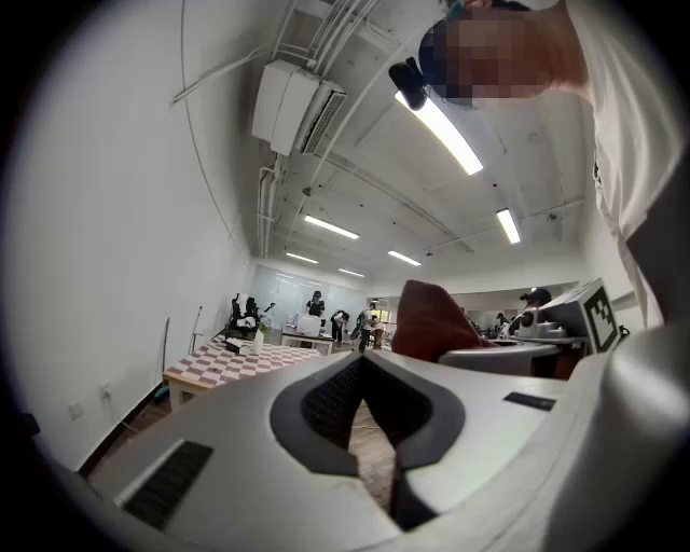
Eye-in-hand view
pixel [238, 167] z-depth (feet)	5.3
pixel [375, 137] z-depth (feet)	5.8
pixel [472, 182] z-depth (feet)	6.7
